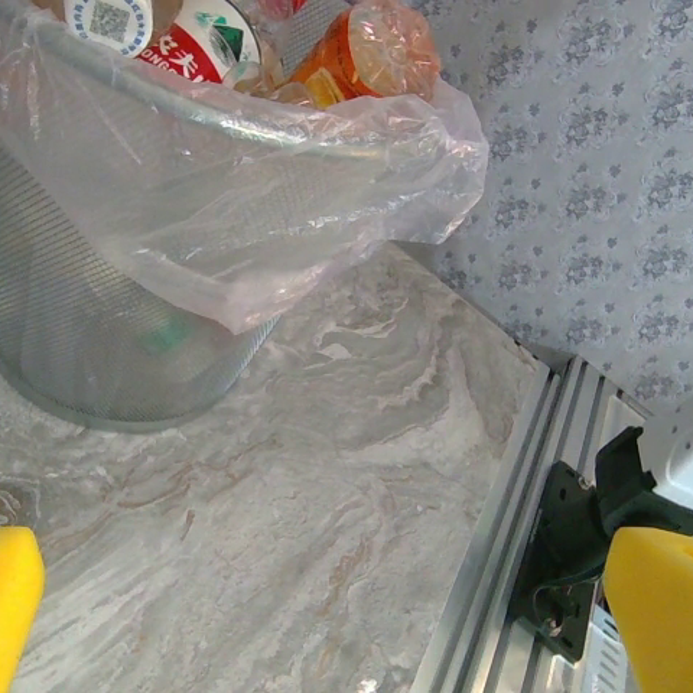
the QR code seen at (113, 20) distance from fingertips: 19.8 cm
forward reach from the gripper tips to the green emblem seen at (230, 42): 25.7 cm
the green emblem seen at (230, 42) left or right of hand: Left
the green emblem seen at (230, 42) vertical alignment error from the gripper axis, hand camera: 8.8 cm up
